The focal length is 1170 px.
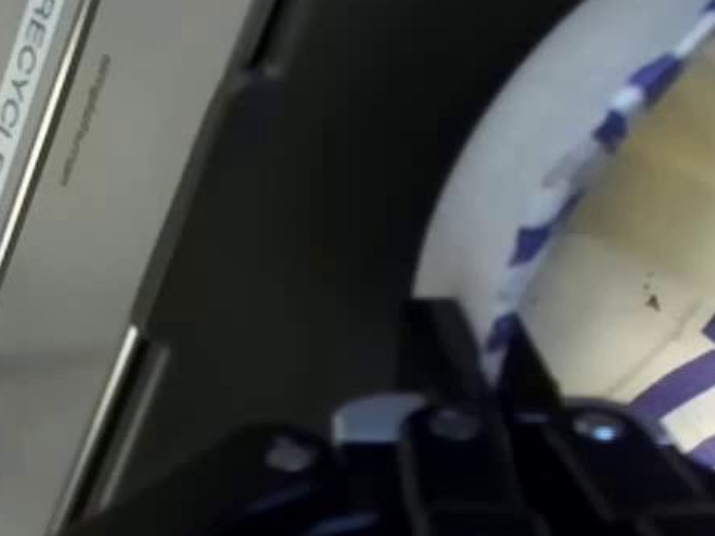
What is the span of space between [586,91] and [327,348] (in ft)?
0.245

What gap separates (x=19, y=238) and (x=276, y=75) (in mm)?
71

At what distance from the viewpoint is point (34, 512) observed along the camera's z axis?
21.3cm

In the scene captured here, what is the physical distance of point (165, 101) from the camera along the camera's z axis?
0.633 ft

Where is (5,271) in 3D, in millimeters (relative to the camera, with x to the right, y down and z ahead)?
(-69, 1, 225)

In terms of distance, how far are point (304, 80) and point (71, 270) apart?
0.194 ft

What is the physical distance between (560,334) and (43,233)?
10.1 cm

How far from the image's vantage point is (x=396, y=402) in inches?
5.64

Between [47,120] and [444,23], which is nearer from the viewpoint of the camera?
[444,23]

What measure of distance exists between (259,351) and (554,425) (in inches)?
3.19

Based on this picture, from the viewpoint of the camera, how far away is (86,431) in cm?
20.2

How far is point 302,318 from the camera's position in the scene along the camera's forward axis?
0.205m

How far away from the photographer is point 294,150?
0.617 feet

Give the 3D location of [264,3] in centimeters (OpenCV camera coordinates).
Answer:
(-1.5, -4.1, 18.0)

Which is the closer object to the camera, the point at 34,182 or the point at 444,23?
the point at 444,23

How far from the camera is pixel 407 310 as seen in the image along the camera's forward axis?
16.7 cm

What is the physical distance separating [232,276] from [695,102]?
8.7 cm

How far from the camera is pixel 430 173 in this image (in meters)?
0.207

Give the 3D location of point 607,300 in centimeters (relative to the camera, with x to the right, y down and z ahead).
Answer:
(4.7, 0.6, 23.2)

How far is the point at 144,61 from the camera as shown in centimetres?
19.8
